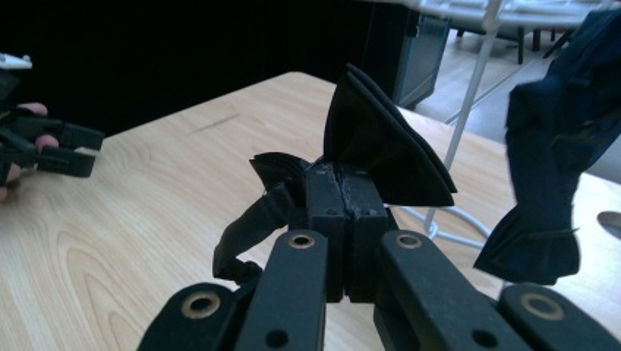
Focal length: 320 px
Query: Depth reading at the spot at 289,193? In cm, please. Return JSON.
Result: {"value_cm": 12.5}
Query: For this photo, is the spot at 328,236 or the spot at 139,323 closer to the camera? Return JSON.
Result: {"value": "spot at 328,236"}
Query: Compare the depth of the spot at 429,66 and the spot at 526,224. Which is farther? Return JSON.
Result: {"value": "spot at 429,66"}
Query: Range to the spot at 491,95? In cm, please. Return JSON.
Result: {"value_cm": 215.8}
Query: Estimate the real-world distance between the spot at 328,236 and the spot at 526,224. In cm, please. Return JSON.
Result: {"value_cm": 12.3}
Query: What depth does the camera see the spot at 192,66 at? In cm, please. Return JSON.
Result: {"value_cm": 112.0}
Query: Q: distance between the spot at 429,66 and the spot at 289,193? In cm, please. Return JSON.
Result: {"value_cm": 193.7}
